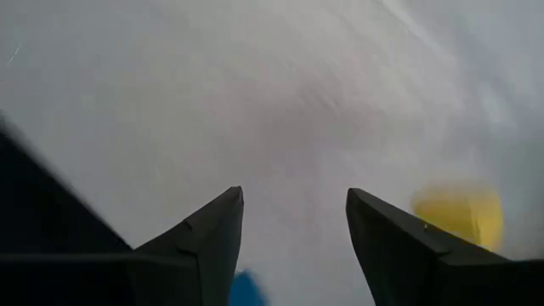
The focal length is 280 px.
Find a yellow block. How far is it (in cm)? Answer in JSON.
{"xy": [459, 212], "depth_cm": 20.3}
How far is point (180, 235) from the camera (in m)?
0.07
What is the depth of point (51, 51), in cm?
23.8
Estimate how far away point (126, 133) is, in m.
0.24
